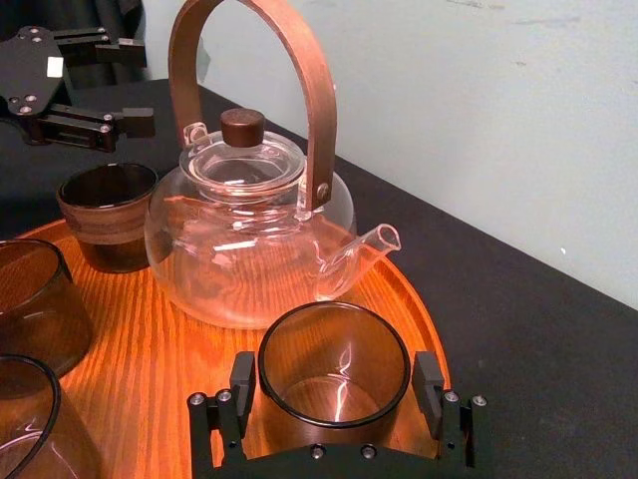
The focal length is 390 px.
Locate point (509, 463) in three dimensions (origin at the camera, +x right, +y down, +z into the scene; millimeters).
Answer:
(98, 113, 202)

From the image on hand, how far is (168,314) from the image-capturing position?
0.880 feet

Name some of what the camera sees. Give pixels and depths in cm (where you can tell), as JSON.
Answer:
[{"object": "tray", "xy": [190, 338], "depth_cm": 25.3}, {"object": "teapot", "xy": [249, 235], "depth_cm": 22.4}, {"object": "black tabletop", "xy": [528, 338], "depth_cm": 27.0}, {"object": "glass", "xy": [335, 363]}]

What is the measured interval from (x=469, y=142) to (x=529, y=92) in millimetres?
66

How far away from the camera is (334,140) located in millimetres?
209

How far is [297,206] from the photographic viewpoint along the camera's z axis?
0.751 ft

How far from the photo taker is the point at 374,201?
16.18 inches

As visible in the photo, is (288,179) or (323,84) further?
(288,179)

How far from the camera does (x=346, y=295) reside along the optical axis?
0.956 feet

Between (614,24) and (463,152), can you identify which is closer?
(614,24)

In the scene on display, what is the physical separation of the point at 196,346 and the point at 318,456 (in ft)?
0.49

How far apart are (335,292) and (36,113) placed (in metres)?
0.21

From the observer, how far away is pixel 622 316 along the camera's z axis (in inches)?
11.42

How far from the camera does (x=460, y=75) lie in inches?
13.51

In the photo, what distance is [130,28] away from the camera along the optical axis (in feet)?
2.78

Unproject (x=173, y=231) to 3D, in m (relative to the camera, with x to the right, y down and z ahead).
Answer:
(-0.089, -0.009, 0.236)

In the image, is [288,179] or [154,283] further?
[154,283]

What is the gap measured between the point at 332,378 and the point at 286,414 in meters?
0.06
